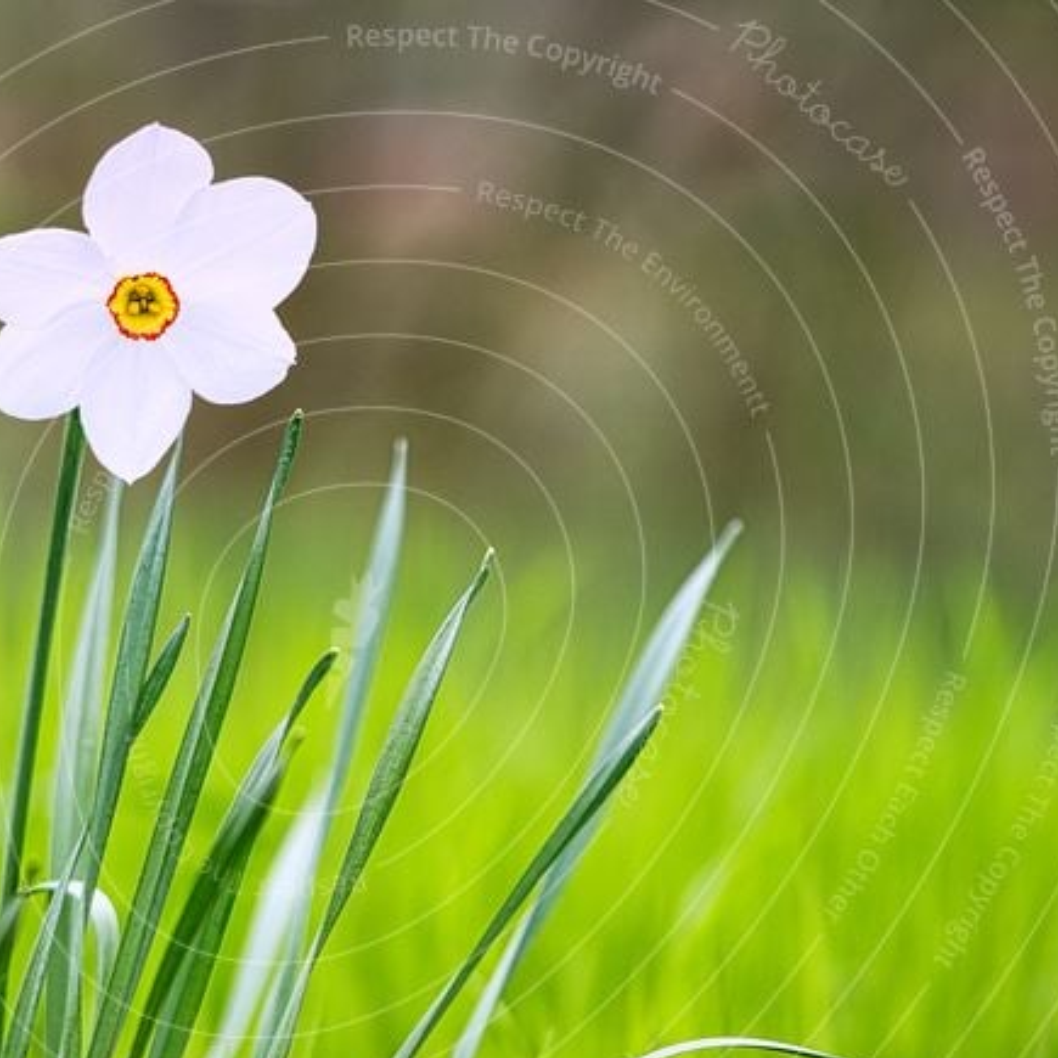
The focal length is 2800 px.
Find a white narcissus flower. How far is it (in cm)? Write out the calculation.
Location: (147, 297)
Edges: (1, 409), (293, 190)
Size in pixels = √((293 - 1)² + (409 - 190)²) = 365 px
Actual size ≈ 6.5 cm
Distance = focal length × actual size / size in pixels = 2800 × 6.5 / 365 = 49.9 cm
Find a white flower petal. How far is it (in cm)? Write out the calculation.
Location: (242, 242)
Edges: (159, 266), (314, 220)
Size in pixels = √((314 - 159)² + (266 - 220)²) = 162 px
Actual size ≈ 2.9 cm
Distance = focal length × actual size / size in pixels = 2800 × 2.9 / 162 = 50.1 cm
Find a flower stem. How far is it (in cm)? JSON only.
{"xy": [30, 752], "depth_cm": 51.0}
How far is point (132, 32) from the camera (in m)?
0.689
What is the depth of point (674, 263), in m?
0.717
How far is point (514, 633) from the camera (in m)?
0.726
